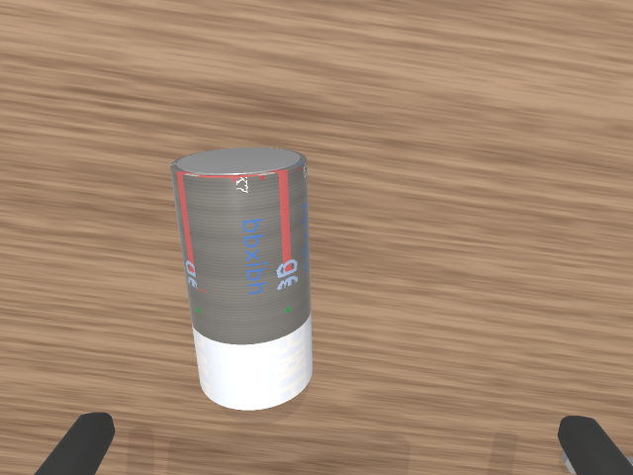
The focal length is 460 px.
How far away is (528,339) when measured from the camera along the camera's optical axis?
0.388 feet

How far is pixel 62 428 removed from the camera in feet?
0.43

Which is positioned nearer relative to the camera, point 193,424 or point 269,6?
point 269,6

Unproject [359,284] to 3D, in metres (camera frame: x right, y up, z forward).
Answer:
(0.011, -0.012, 0.113)

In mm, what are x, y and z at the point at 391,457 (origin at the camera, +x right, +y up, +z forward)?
(22, -64, 134)

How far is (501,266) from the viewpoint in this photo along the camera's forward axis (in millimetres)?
111

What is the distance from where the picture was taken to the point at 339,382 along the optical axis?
0.12 m

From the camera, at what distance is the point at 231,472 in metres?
0.14

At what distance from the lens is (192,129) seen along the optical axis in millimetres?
99

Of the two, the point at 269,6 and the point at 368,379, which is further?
the point at 368,379

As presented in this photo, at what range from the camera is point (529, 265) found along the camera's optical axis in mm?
110

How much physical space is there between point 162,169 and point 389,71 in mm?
54

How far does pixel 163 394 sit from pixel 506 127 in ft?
0.36

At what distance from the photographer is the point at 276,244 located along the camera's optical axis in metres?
0.08

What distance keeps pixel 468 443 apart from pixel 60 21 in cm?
14.5

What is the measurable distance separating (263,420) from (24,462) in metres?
0.07

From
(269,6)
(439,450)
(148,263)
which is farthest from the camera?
(439,450)
